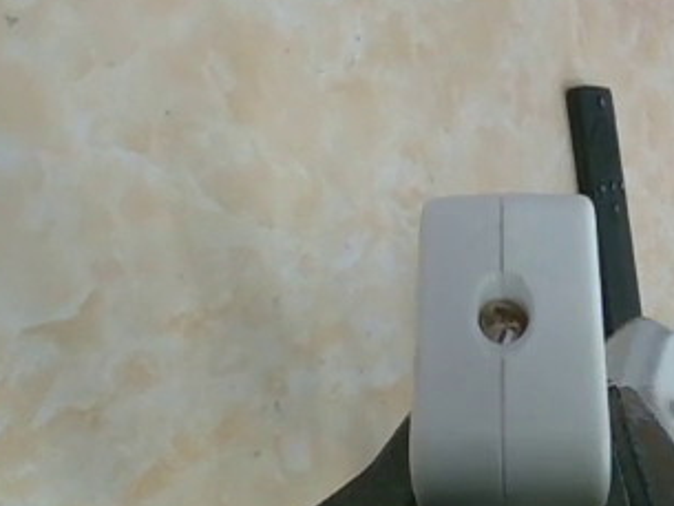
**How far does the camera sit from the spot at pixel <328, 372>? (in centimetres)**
Looks like 38.4 cm.

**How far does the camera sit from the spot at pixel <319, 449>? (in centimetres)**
Looks like 37.7 cm.

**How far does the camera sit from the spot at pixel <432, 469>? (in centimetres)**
Looks like 9.8 cm.

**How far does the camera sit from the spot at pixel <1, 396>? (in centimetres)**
Looks like 29.4 cm.

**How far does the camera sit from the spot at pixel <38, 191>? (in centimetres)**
Looks like 31.0 cm.

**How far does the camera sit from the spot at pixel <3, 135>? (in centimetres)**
Looks like 30.5 cm.

